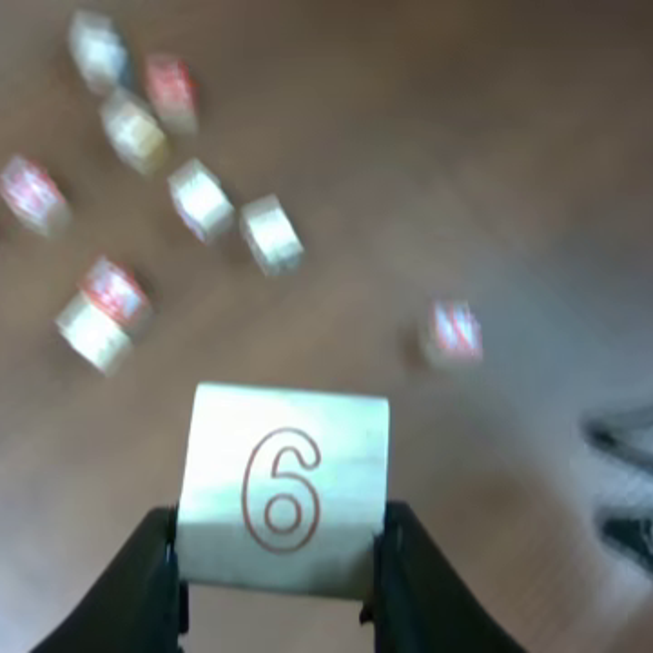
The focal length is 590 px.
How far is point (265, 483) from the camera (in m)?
0.090
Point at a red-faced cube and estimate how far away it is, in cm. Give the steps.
Pixel: (167, 78)
Opposite edges: (149, 96), (193, 91)
Apparent span = √((193 - 149)² + (96 - 91)²) = 44 px
Actual span ≈ 3.5 cm
Depth = focal length × actual span / apparent span = 590 × 3.5 / 44 = 46.9 cm
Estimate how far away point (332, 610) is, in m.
0.403
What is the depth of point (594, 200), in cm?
51.2
